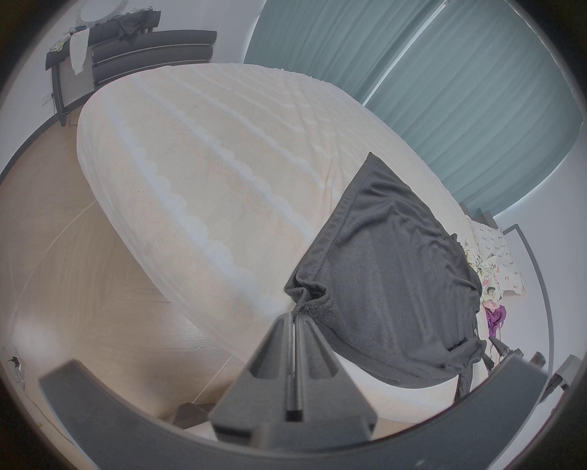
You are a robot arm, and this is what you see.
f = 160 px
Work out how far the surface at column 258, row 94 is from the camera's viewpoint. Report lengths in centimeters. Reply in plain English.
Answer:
Looking through the camera, the surface at column 258, row 94 is about 28.0 cm away.
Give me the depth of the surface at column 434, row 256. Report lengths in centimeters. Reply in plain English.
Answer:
The estimated depth of the surface at column 434, row 256 from the camera is 24.9 cm.
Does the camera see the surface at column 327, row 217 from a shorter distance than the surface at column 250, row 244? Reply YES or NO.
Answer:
NO
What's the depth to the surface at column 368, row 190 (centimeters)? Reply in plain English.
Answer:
The range from the camera to the surface at column 368, row 190 is 23.1 cm.
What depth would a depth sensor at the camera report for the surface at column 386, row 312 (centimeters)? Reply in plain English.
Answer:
Relative to the camera, the surface at column 386, row 312 sits at a depth of 14.8 cm.
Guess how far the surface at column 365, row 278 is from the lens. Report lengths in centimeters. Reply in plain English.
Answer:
The surface at column 365, row 278 appears at a camera distance of 15.4 cm.
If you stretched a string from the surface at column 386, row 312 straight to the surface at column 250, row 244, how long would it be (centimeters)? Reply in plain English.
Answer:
The 3D distance between the surface at column 386, row 312 and the surface at column 250, row 244 comes to 16.0 cm.
